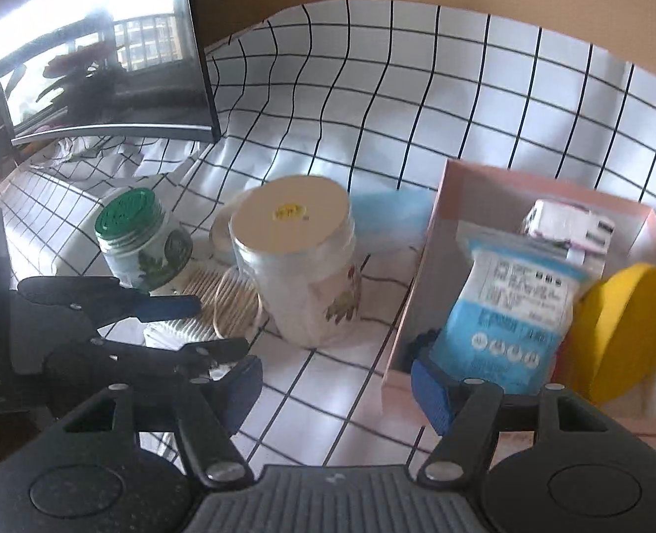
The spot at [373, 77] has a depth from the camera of 12.9 in.
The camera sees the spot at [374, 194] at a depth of 12.0 in.
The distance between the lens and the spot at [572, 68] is 9.0 in.
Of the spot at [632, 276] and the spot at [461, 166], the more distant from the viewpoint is the spot at [461, 166].
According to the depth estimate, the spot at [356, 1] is 11.7 in from the camera.
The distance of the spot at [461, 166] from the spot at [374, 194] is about 3.0 in.
